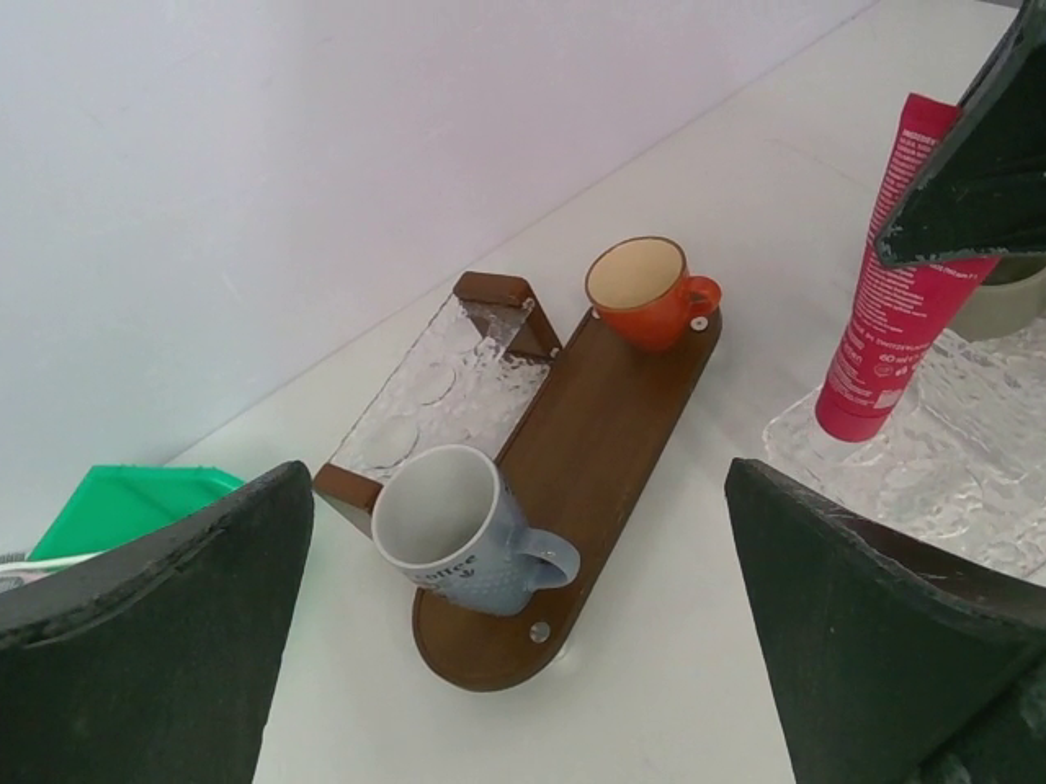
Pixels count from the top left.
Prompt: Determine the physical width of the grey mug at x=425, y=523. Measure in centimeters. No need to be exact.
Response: 6 centimeters

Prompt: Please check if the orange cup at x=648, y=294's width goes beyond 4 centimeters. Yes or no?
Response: Yes

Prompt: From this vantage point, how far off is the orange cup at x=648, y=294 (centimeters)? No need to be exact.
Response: 44 centimeters

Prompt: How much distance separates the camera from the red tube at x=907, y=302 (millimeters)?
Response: 235 millimeters

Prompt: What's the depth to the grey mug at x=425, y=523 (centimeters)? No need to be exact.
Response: 37 centimeters

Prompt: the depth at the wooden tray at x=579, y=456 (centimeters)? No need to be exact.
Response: 44 centimeters

